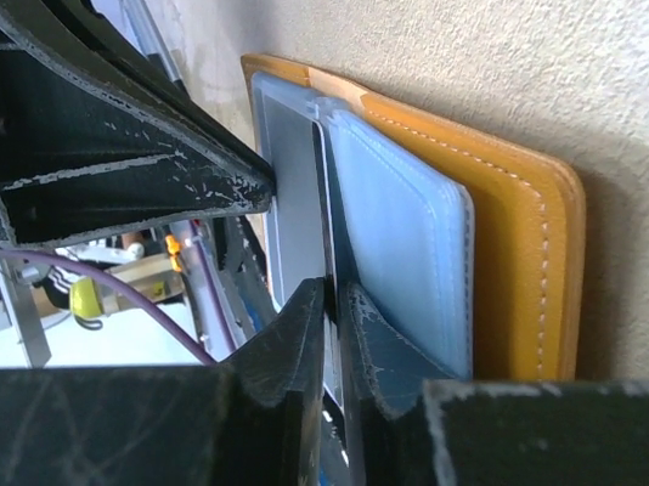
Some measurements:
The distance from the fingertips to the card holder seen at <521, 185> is 8.6 cm.
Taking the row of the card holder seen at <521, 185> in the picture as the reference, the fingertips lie below it.
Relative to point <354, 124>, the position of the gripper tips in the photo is lower.
